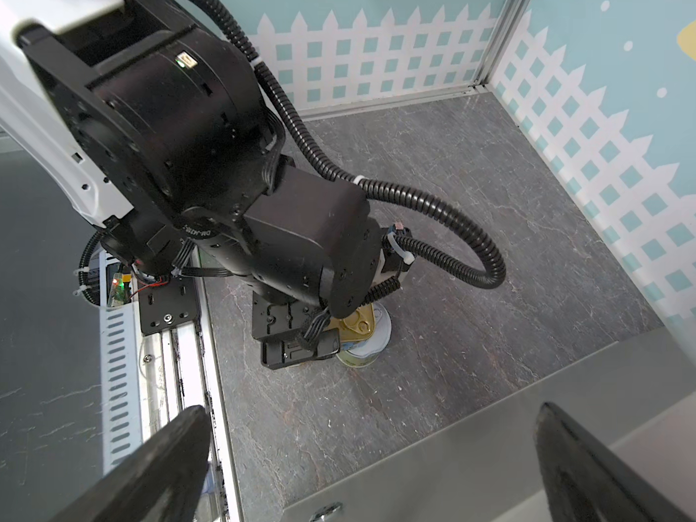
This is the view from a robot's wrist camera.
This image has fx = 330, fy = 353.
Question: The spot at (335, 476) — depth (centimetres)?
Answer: 41.9 cm

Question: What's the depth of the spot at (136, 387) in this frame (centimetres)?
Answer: 44.3 cm

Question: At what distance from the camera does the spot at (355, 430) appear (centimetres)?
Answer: 44.1 cm

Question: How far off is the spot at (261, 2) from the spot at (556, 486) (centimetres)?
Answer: 67.7 cm

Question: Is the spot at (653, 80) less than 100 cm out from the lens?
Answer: yes

